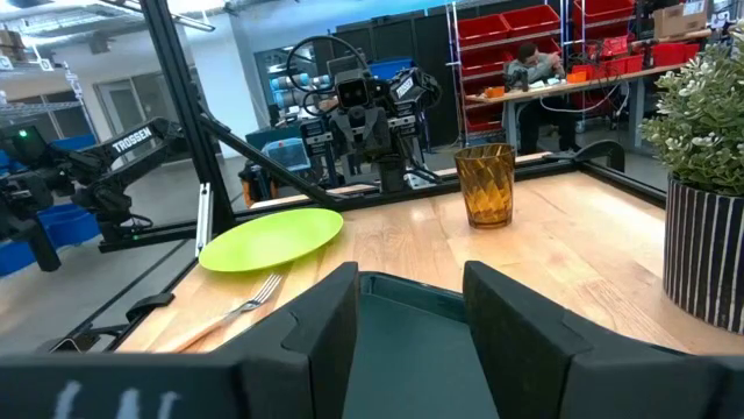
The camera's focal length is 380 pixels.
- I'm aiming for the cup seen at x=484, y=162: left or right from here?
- right
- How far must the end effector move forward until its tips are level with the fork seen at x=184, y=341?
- 22.7 cm
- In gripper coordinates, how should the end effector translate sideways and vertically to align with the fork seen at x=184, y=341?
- left: 21.1 cm and down: 21.5 cm
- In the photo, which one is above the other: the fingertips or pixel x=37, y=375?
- the fingertips
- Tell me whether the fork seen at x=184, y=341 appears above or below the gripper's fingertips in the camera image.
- below
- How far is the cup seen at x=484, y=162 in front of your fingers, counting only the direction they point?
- 39.6 cm
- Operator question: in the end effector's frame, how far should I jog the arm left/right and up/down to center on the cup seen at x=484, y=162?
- right: 13.9 cm and down: 6.0 cm
